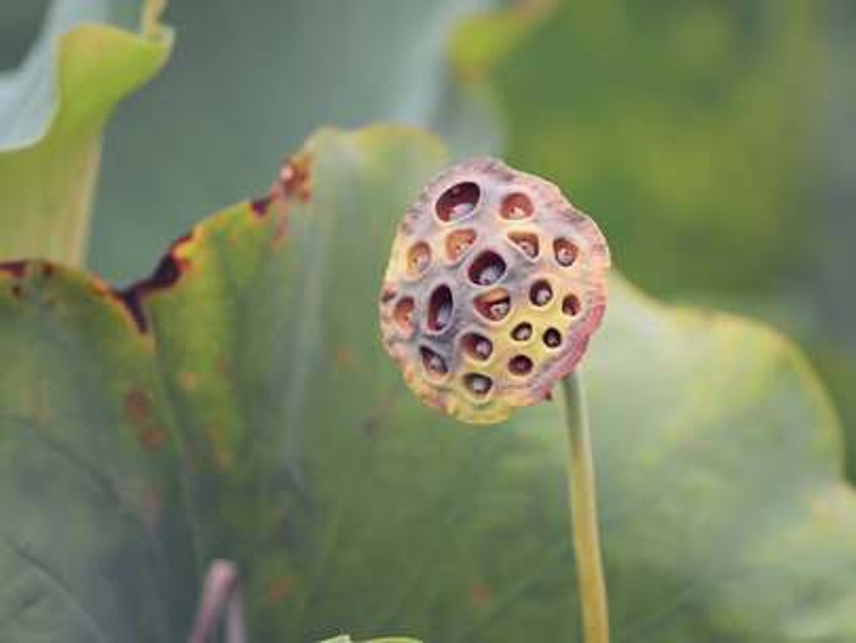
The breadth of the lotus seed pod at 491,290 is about 9.5 cm.
